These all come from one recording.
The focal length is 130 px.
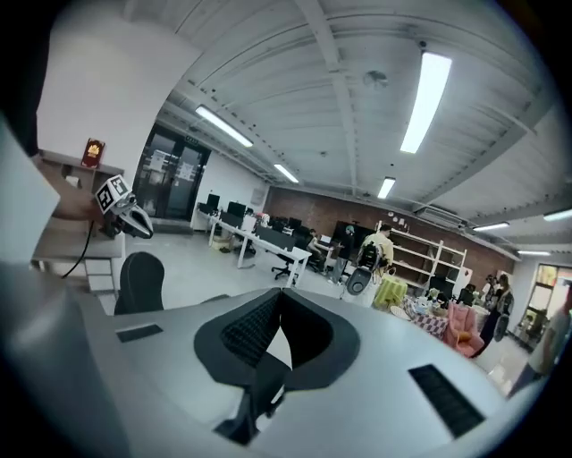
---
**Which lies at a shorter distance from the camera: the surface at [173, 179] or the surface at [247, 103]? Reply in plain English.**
Closer: the surface at [247, 103]

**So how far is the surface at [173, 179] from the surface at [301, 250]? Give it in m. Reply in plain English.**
Around 3.79 metres.

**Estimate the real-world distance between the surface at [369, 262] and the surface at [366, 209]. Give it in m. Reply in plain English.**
Best guess: 2.71 metres.

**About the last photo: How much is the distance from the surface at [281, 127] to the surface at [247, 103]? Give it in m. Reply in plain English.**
I get 0.74 metres.

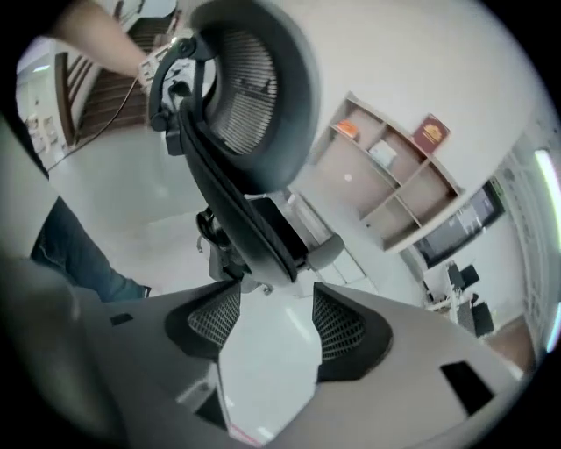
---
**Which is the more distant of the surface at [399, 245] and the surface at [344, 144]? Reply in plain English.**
The surface at [344, 144], I'd say.

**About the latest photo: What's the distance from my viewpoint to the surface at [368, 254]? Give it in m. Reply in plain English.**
The depth is 0.70 metres.

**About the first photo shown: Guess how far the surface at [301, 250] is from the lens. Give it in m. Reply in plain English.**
2.55 metres, roughly.

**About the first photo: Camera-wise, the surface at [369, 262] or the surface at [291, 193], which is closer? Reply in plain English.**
Should be the surface at [369, 262].

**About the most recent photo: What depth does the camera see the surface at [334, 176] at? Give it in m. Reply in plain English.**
It's about 0.96 metres away.

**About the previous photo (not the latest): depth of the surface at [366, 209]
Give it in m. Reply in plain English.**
3.90 metres or so.

